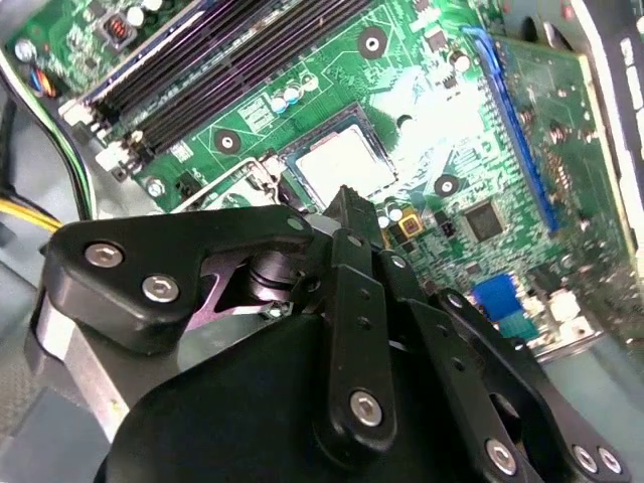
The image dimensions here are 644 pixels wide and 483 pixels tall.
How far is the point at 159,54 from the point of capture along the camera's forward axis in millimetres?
154

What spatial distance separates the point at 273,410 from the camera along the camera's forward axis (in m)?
0.07

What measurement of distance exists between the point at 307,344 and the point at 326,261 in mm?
35

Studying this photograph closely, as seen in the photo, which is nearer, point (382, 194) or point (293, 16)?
point (293, 16)

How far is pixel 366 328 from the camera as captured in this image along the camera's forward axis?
85 mm

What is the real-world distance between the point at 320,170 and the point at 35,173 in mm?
144

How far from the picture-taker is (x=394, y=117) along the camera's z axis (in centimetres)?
17.6

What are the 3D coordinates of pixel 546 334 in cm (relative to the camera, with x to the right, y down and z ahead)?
(11.8, 5.1, 20.7)

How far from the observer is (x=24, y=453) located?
106 mm

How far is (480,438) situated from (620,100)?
0.307ft

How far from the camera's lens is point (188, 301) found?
0.07m

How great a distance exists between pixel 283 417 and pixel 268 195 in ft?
0.45

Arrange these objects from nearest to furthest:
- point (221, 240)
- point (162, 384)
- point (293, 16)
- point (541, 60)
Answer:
point (162, 384) < point (221, 240) < point (541, 60) < point (293, 16)

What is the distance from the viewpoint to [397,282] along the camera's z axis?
11.8 cm

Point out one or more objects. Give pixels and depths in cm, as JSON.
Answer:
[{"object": "cpu", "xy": [344, 162], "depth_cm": 18.2}]

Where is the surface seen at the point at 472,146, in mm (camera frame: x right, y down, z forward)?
(70, -42, 183)

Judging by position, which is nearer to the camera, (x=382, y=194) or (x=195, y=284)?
(x=195, y=284)

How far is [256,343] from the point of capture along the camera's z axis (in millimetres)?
76
